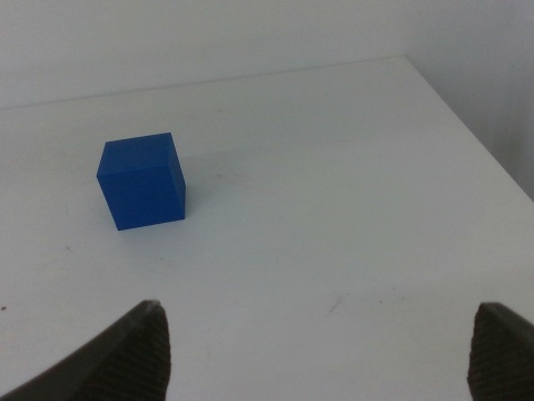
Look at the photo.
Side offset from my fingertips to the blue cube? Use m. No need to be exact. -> 0.12 metres left, more or less.
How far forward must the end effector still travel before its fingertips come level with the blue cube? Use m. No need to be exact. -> Around 0.24 metres forward.
